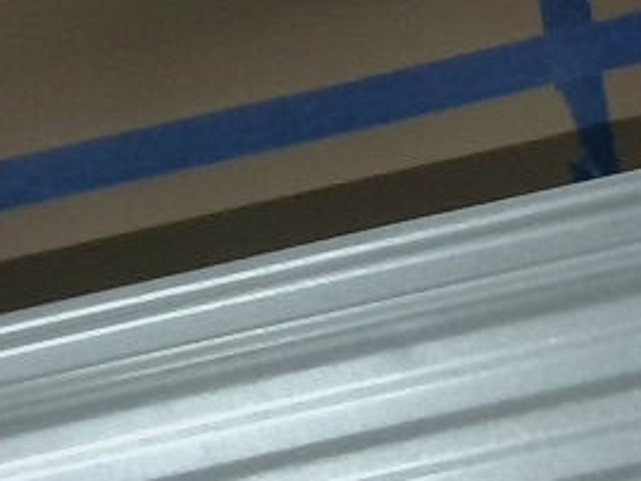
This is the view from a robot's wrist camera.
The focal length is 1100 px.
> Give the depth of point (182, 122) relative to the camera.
22.7 cm
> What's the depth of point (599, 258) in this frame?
22.6 cm
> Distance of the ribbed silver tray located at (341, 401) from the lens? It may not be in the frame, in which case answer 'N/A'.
23.1 cm
